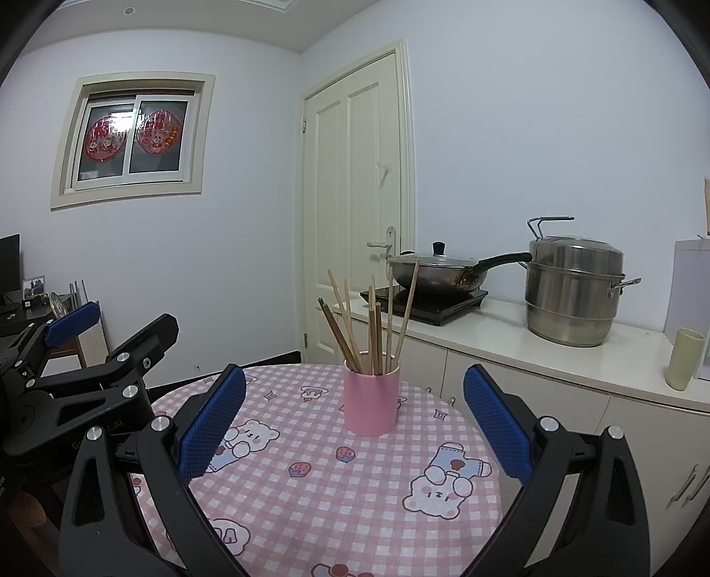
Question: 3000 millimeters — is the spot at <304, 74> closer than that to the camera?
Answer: yes

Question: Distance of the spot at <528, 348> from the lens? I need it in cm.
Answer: 48.8 centimeters

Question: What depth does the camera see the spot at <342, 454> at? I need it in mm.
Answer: 324 millimeters

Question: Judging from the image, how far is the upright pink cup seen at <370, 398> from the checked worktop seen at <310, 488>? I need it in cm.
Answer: 14.6 centimeters

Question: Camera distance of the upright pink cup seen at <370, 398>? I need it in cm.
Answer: 34.8 centimeters

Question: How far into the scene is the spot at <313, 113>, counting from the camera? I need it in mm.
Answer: 1595 millimeters

